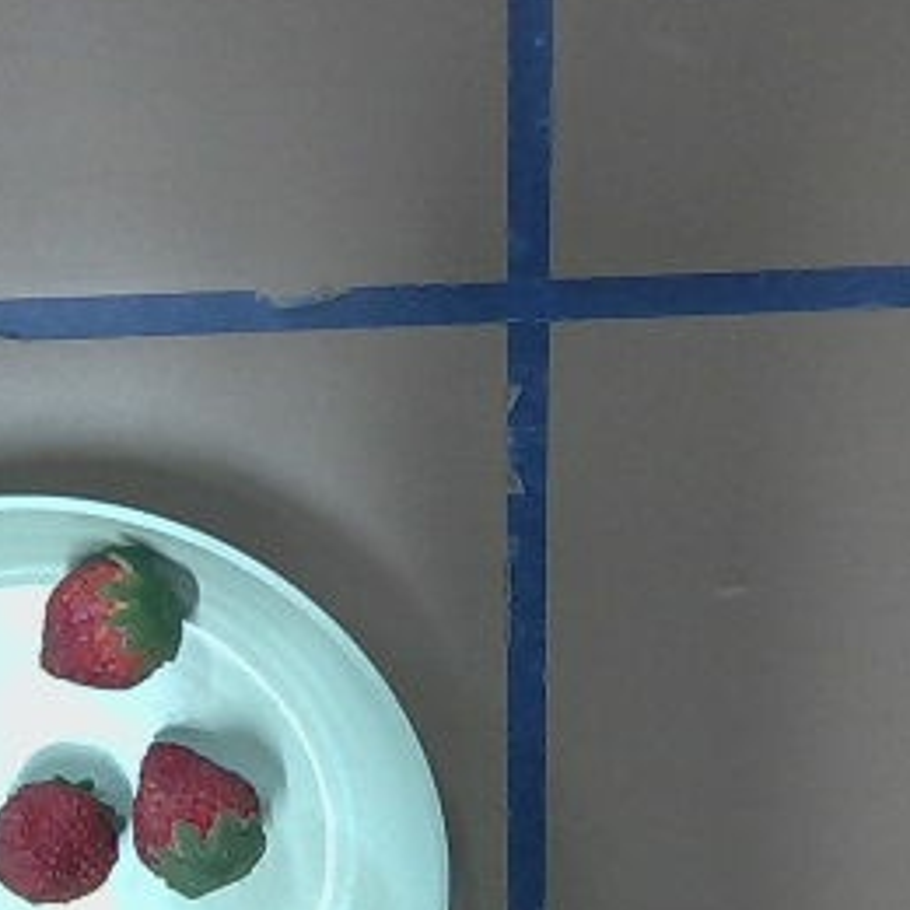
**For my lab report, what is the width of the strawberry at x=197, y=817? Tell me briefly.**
Around 0.032 m across.

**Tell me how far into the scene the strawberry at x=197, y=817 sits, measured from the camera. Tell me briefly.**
Estimated at 0.386 m.

